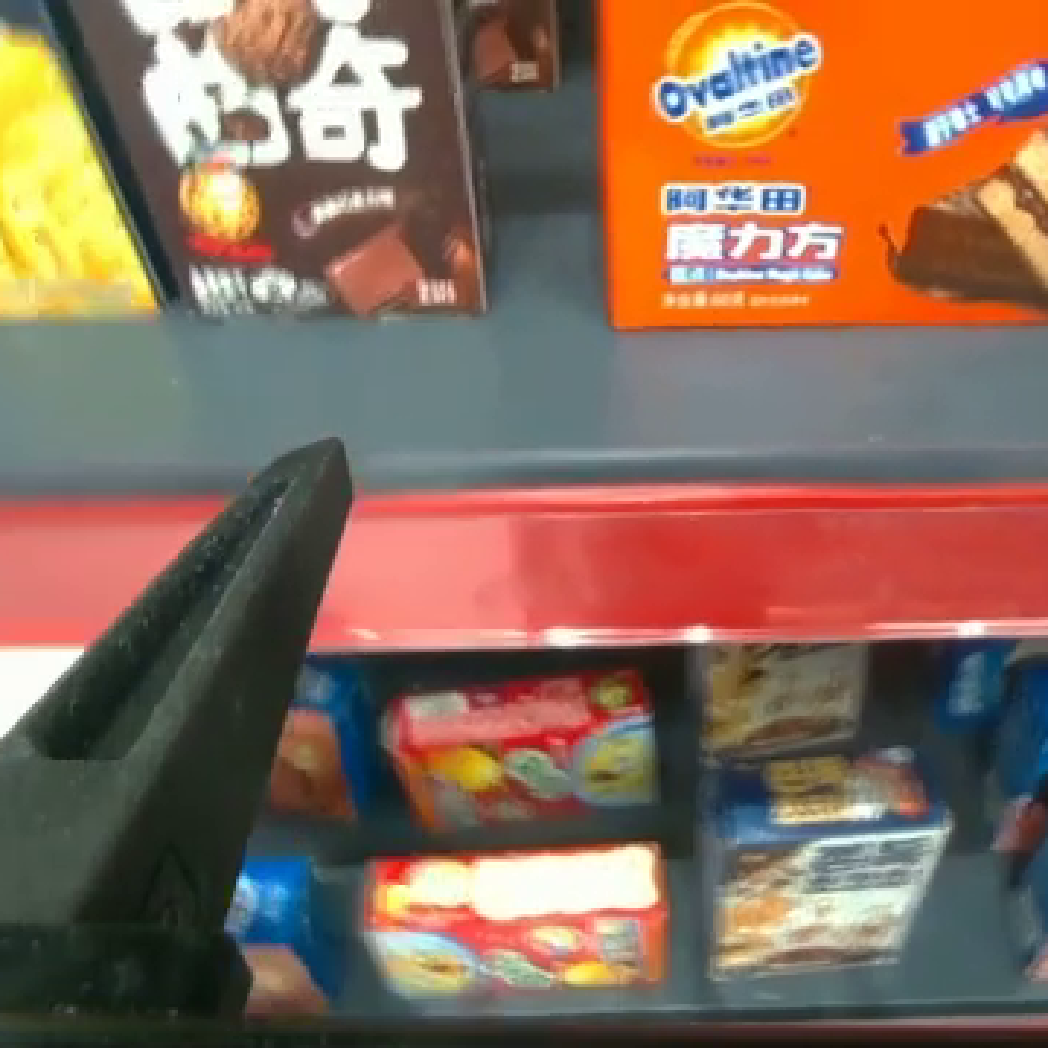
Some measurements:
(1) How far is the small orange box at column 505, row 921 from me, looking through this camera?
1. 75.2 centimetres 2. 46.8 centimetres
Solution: 2.
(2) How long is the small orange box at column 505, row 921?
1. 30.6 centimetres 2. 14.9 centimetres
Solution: 2.
